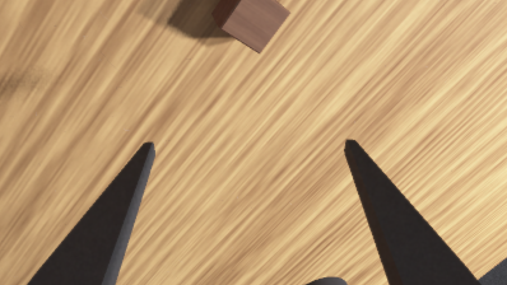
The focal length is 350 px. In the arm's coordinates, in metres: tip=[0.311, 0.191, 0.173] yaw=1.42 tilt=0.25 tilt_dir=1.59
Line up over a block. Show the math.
Block: at (249, 14)
Where the gripper would land: (203, 31)
Error right in the image ≈ 0.026 m
Error up in the image ≈ 0.021 m
Image right, in the arm's axes = (cos(yaw), sin(yaw)) = (cos(1.42), sin(1.42)) = (0.150, 0.989)
Image up, in the arm's axes = (-sin(yaw), cos(yaw)) = (-0.989, 0.150)
Move = error right · image right + error up · image up = 0.026 · (0.150, 0.989) + 0.021 · (-0.989, 0.150) = (-0.017, 0.029) m
Goal = tip + move = (0.311, 0.191) + (-0.017, 0.029) = (0.294, 0.220) m
Length of the move = √((-0.017)² + 0.029²) = 0.034 m
Lined up before moving (within 0.02 m)? 0.034 ≥ 0.02, so no
